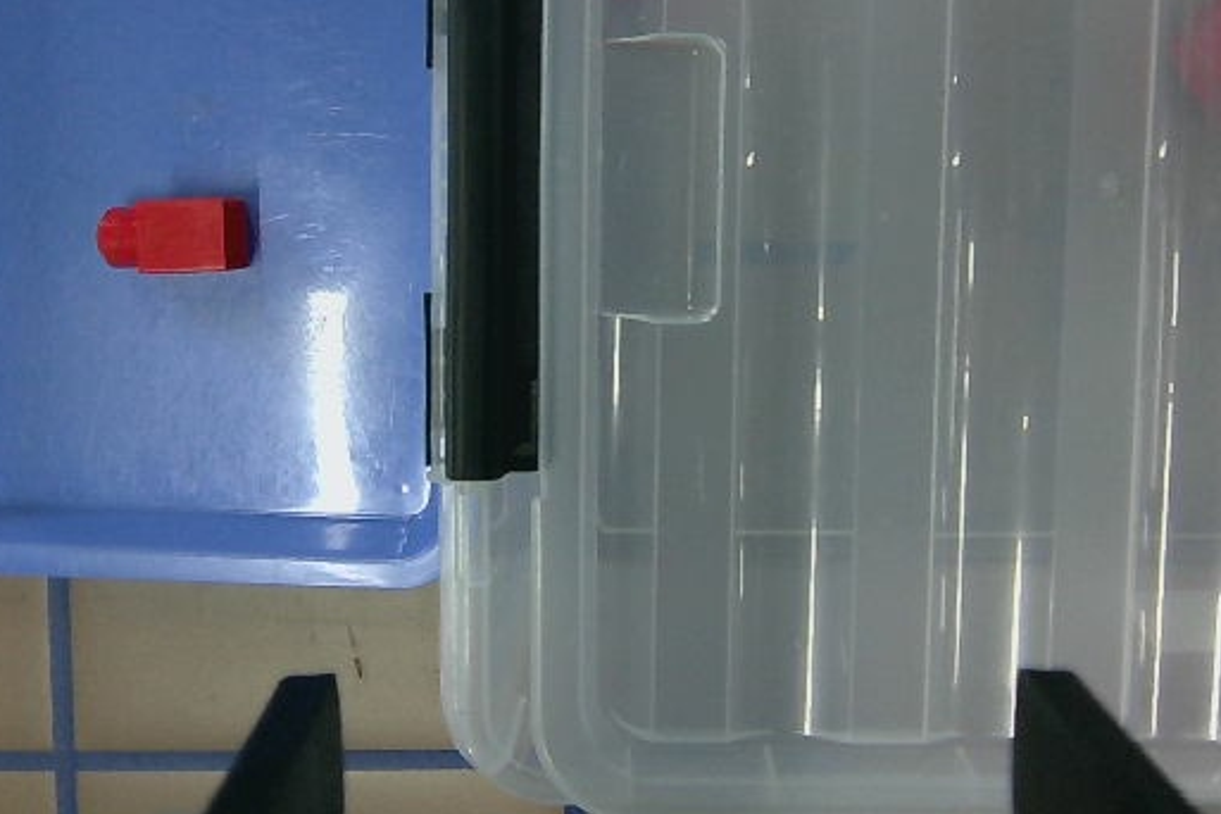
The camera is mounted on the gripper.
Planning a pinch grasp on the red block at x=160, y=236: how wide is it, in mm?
I'd put it at 30 millimeters.
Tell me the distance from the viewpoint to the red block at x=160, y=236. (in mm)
The depth is 462 millimeters.
